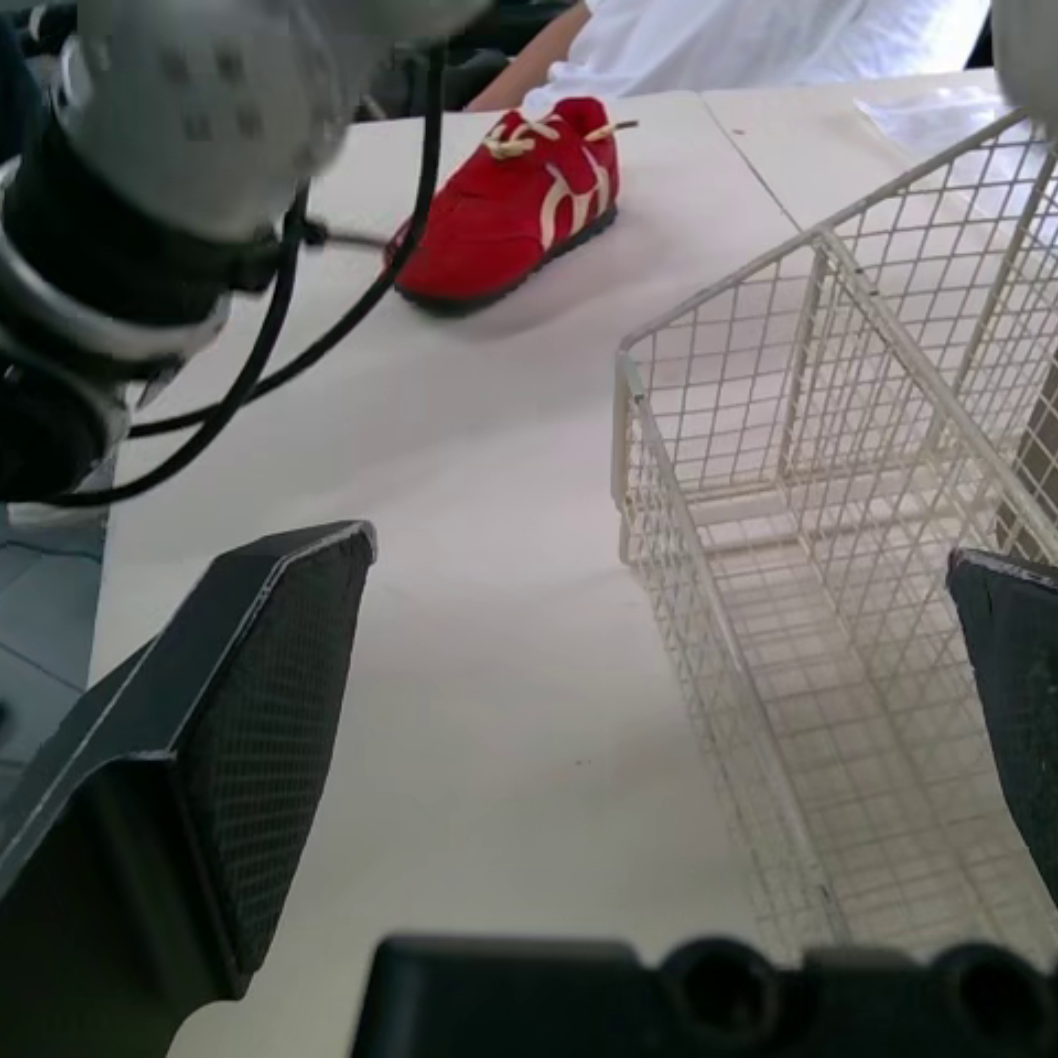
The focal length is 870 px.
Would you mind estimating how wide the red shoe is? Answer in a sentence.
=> The red shoe is approximately 68 mm in width.
